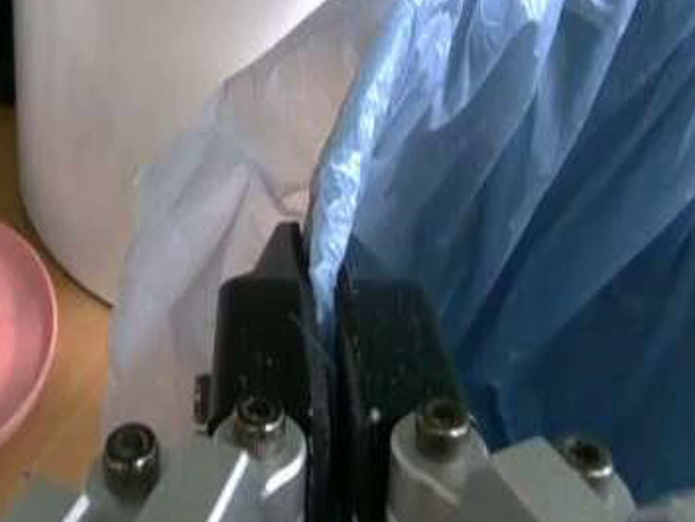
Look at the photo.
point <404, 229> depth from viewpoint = 20.3 centimetres
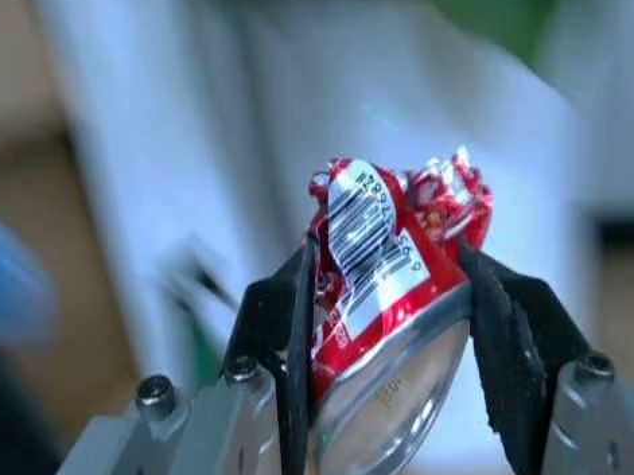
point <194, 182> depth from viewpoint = 66.5 centimetres
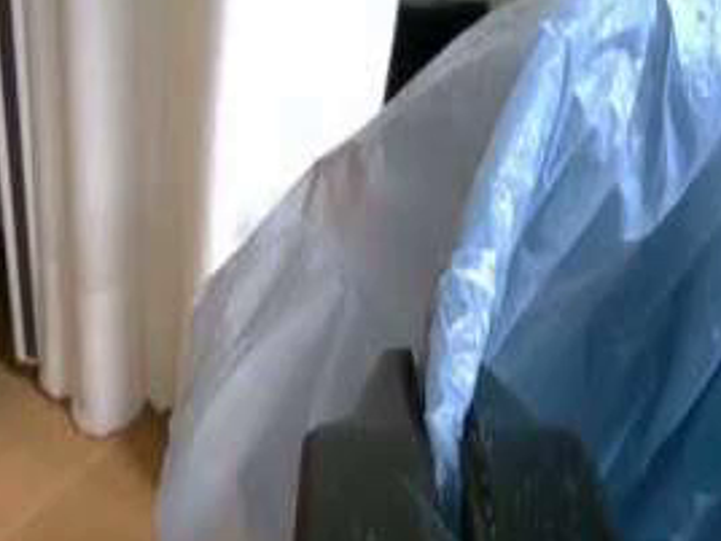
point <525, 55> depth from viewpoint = 14.4 centimetres
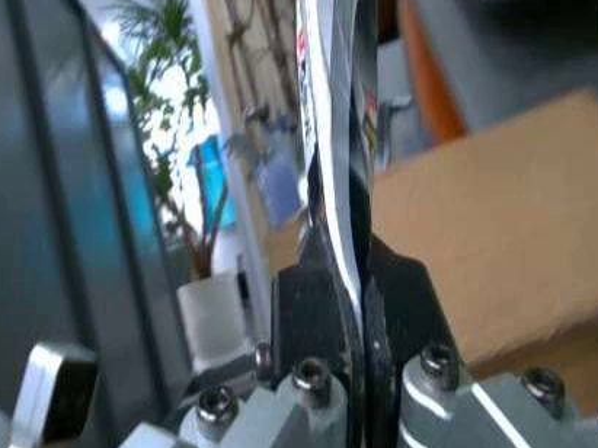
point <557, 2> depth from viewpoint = 82.9 centimetres
